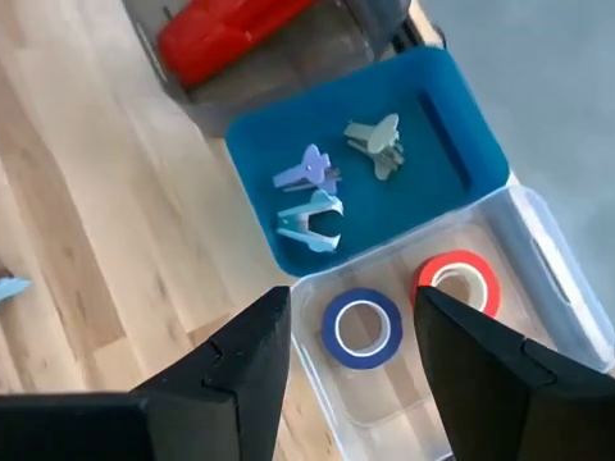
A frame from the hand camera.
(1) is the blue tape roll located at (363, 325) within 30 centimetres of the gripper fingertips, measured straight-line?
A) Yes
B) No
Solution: A
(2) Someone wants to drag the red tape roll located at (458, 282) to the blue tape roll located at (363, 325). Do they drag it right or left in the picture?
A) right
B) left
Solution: B
